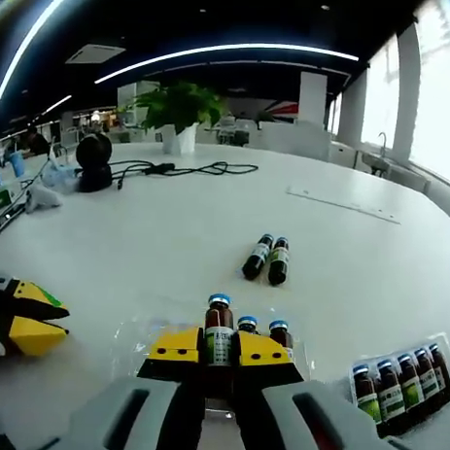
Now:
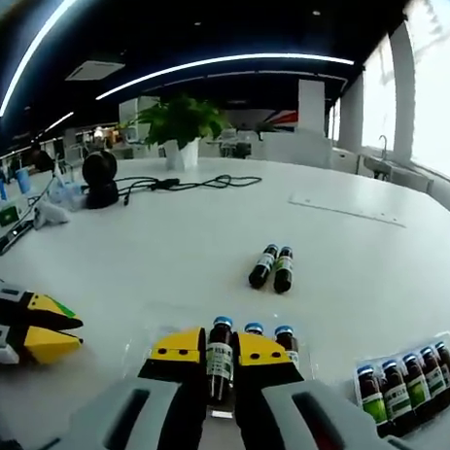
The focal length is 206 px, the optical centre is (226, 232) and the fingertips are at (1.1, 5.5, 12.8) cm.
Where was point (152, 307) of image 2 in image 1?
[143, 298]
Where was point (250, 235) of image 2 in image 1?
[246, 225]
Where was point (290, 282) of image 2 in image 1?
[284, 274]
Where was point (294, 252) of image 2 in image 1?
[289, 243]
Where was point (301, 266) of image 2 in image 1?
[296, 258]
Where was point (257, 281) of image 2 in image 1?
[251, 272]
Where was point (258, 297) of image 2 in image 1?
[251, 289]
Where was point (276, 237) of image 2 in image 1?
[272, 227]
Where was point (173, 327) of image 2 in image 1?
[165, 320]
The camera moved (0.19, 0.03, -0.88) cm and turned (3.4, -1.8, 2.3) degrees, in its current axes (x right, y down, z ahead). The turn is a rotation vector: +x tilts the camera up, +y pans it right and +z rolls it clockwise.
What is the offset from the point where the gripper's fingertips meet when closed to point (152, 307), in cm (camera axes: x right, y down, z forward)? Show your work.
In image 1: (143, 298)
Lens distortion: too large to triangulate
Depth by eye ≈ 18.7 cm
Right of the camera ≈ -7.5 cm
Down from the camera ≈ 7.6 cm
From the fingertips = (right, down, depth) - fingertips = (-7.5, 7.6, 18.7) - (1.1, 5.5, 12.8) = (-8.6, 2.1, 5.9) cm
Is that point where the fingertips would close? no
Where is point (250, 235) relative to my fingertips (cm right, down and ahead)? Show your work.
In image 1: (246, 225)
Lens distortion: small
Without the rotation = (246, 225) rotated by (-3.4, 1.8, -2.3) degrees = (252, 236)
Shift in x = 252 - 250 = 2 px, too small to triangulate
Depth by eye ≈ 31.7 cm
Right of the camera = (x - centre x) · depth / focal length = (250 - 226) · 31.7 / 206 = 3.7 cm
Down from the camera = (y - centre y) · depth / focal length = (235 - 232) · 31.7 / 206 = 0.5 cm
From the fingertips = (right, down, depth) - fingertips = (3.7, 0.5, 31.7) - (1.1, 5.5, 12.8) = (2.6, -5.0, 18.9) cm
Is that point where the fingertips would close? no
